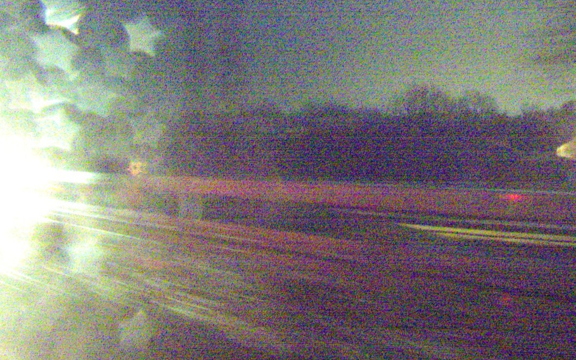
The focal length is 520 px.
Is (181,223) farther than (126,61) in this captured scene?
Yes

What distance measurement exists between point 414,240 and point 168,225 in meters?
7.64

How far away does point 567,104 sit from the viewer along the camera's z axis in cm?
894

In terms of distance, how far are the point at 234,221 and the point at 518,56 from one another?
1012 centimetres

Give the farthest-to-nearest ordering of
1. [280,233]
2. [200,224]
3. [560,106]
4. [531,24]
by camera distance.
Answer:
[200,224]
[280,233]
[560,106]
[531,24]

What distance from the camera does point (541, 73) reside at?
30.6 ft

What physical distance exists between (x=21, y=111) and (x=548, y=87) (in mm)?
30752

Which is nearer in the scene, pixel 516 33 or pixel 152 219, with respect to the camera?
pixel 516 33

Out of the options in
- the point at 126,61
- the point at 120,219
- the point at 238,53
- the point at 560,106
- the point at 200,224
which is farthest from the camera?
the point at 238,53

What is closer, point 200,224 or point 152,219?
point 200,224

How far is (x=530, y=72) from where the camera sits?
31.0ft

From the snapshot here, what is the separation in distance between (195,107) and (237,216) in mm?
4397

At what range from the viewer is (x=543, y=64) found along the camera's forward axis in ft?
25.5

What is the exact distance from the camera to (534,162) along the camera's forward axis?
74468 mm

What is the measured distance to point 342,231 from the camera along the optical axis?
53.2ft

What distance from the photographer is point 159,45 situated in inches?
108

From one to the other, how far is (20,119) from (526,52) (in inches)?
1267

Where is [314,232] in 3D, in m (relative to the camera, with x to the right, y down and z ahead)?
(0.80, 1.53, 15.56)

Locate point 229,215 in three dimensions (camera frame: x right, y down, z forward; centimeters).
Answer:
(-205, 117, 1797)

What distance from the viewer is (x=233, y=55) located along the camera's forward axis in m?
19.8

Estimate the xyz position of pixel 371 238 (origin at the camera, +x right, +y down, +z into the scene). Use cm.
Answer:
(253, 170, 1569)

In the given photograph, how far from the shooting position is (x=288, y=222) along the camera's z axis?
16.7 meters

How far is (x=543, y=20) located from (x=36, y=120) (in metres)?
34.3
